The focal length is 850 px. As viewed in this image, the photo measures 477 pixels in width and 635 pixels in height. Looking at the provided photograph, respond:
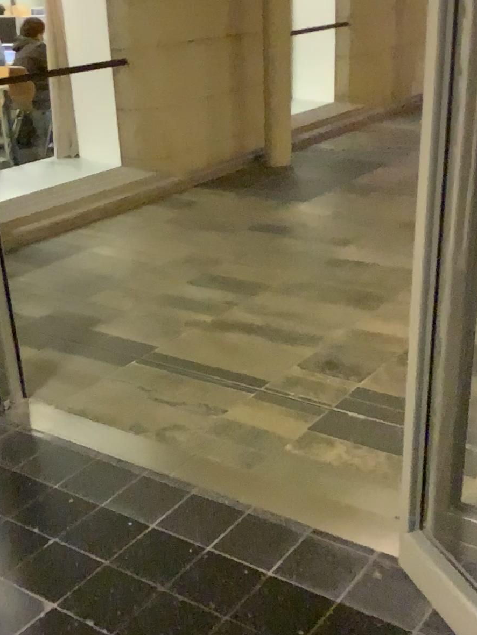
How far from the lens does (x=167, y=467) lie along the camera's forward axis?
274 cm

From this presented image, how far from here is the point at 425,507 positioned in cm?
231

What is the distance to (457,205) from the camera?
6.40 ft

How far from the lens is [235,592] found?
85.2 inches

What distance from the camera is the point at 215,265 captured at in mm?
4697

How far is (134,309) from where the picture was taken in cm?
412

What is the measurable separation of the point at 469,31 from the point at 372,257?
284 cm

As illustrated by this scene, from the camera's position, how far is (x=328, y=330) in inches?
148

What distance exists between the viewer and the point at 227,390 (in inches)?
128

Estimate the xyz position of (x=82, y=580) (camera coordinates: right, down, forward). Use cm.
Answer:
(-42, 71, 223)

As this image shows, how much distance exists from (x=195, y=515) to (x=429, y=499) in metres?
0.68

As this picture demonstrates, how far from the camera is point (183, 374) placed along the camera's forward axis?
3403 millimetres

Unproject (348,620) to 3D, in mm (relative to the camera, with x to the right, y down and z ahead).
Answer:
(267, 736, 2041)

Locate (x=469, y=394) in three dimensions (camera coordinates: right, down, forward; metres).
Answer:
(0.50, 0.17, 1.87)
